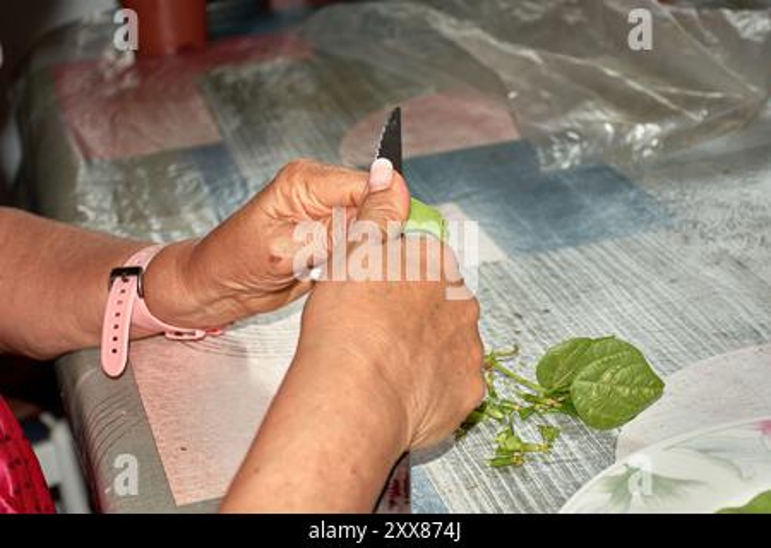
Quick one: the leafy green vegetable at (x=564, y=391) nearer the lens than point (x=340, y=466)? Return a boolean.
False
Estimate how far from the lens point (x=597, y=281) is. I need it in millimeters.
Approximately 911mm
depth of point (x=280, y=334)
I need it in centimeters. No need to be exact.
Approximately 89cm
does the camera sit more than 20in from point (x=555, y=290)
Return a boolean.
True
